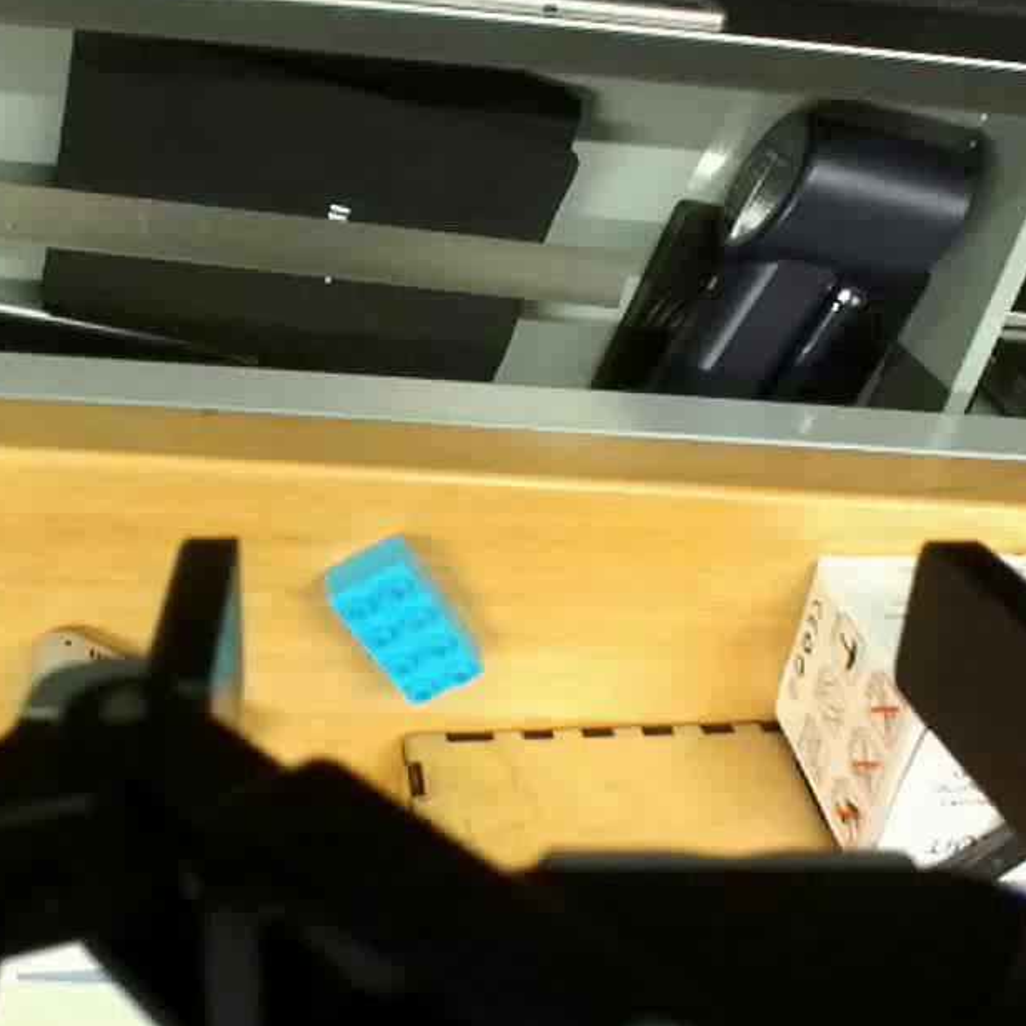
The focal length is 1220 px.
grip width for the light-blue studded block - 41 mm
